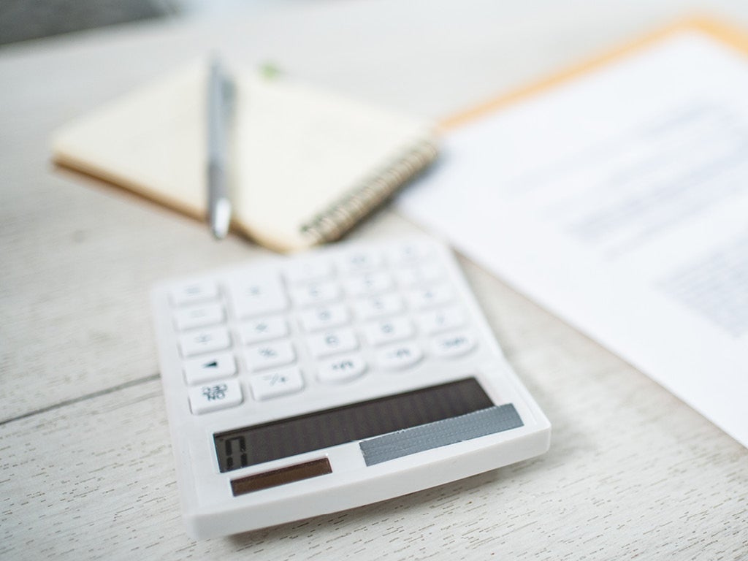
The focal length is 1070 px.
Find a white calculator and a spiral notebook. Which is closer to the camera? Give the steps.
White calculator: pixel (332, 384), depth ≈ 32.7 cm
Spiral notebook: pixel (271, 154), depth ≈ 41.4 cm
Compare the depths: 32.7 < 41.4
Closer to the camera: white calculator
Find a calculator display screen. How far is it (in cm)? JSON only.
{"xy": [348, 423], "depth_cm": 31.6}
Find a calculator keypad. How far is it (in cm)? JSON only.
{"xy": [315, 324], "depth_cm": 34.4}
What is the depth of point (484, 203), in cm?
40.7
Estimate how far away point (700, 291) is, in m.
0.359
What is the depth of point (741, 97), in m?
0.449
